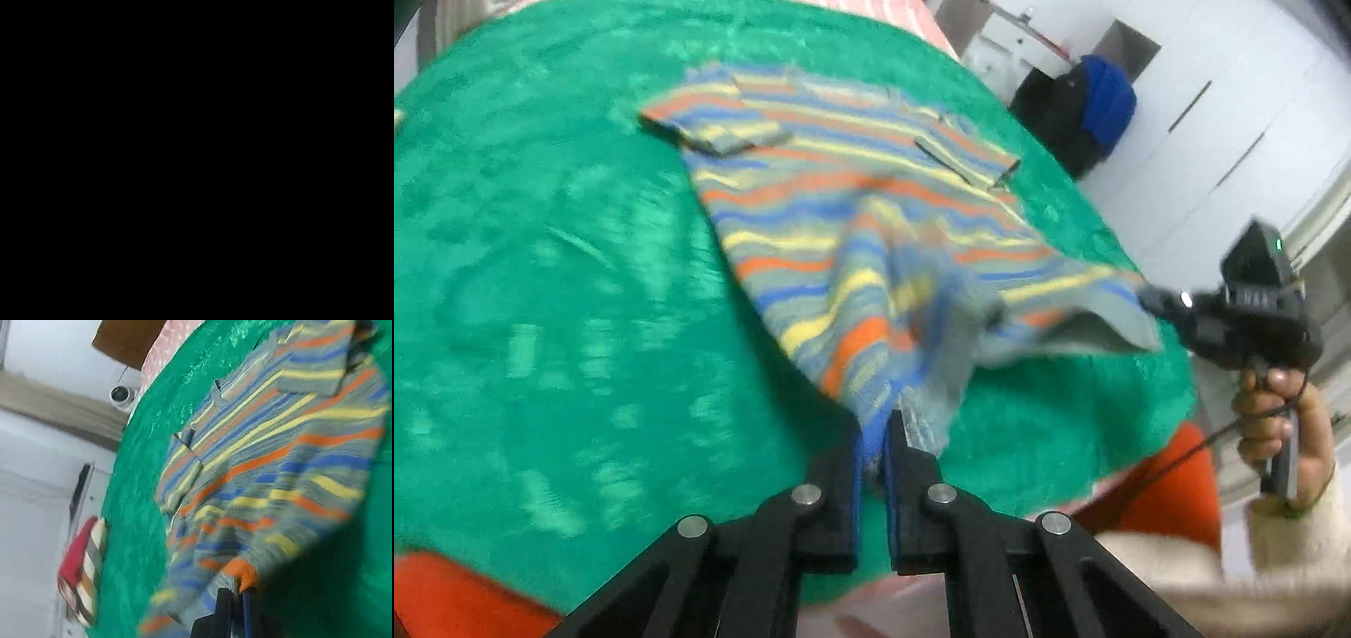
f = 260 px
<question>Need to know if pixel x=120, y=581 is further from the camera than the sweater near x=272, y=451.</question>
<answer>yes</answer>
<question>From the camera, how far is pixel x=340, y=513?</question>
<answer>175 millimeters</answer>
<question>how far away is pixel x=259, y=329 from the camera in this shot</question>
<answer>478 millimeters</answer>
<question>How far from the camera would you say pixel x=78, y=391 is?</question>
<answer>2439 millimeters</answer>
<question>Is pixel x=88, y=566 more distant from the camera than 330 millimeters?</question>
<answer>yes</answer>
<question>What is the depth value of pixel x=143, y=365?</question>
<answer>1903 millimeters</answer>
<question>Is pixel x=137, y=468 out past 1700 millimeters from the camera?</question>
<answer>no</answer>
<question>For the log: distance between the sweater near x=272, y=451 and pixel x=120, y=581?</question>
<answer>472 millimeters</answer>
